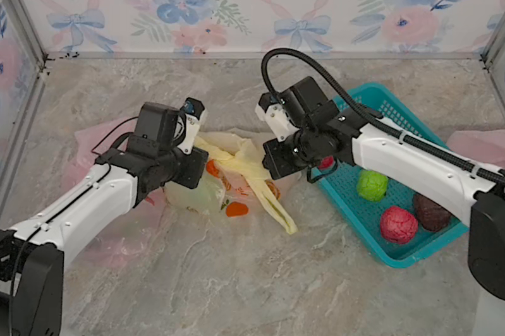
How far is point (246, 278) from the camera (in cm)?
88.0
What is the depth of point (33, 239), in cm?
47.2
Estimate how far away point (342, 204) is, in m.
0.856
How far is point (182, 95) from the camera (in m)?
1.155
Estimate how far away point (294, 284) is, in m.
0.870
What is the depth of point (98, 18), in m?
1.183
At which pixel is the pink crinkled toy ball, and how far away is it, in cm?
(398, 224), 87.6 cm
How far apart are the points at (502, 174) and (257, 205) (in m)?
0.476
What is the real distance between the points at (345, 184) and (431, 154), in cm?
44.0
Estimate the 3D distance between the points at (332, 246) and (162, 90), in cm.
54.2
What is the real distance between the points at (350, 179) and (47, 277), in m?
0.702
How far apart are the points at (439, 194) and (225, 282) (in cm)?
46.9
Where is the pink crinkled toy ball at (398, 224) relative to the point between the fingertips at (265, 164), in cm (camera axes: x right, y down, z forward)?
24.6, 10.8, -2.5
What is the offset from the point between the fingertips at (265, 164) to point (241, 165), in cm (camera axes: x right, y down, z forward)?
-4.5, 0.0, -1.2
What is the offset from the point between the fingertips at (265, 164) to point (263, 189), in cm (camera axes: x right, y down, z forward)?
-0.3, 4.7, -0.9
